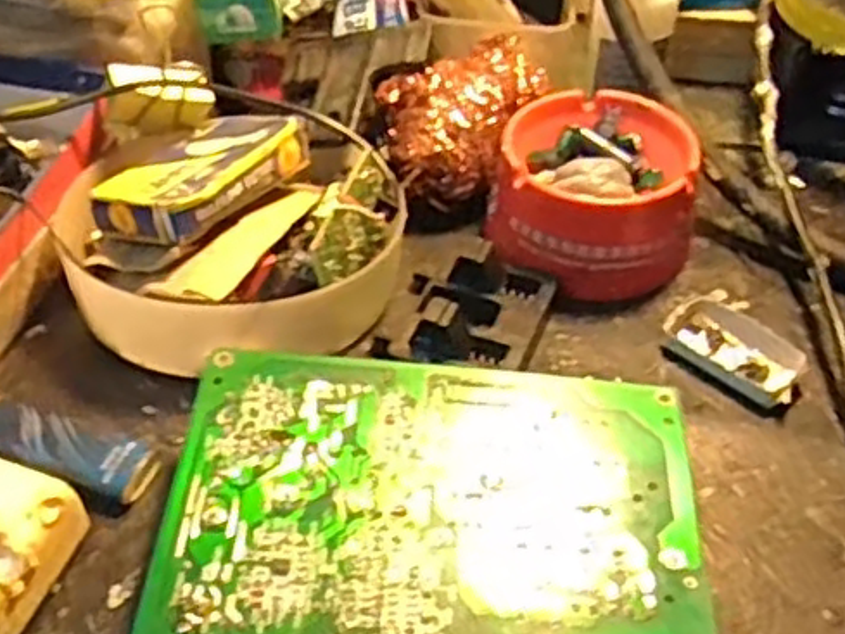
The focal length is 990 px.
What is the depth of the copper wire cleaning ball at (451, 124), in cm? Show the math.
Endpoints: (388, 163), (547, 74)
True span ≈ 8.0 cm
Apparent span = √((547 - 388)² + (163 - 74)²) = 182 px
Depth = focal length · true span / apparent span = 990 · 8.0 / 182 = 43.5 cm
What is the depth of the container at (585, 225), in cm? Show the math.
Endpoints: (488, 200), (697, 200)
True span ≈ 8.8 cm
Apparent span = 697 - 488 = 209 px
Depth = focal length · true span / apparent span = 990 · 8.8 / 209 = 41.7 cm
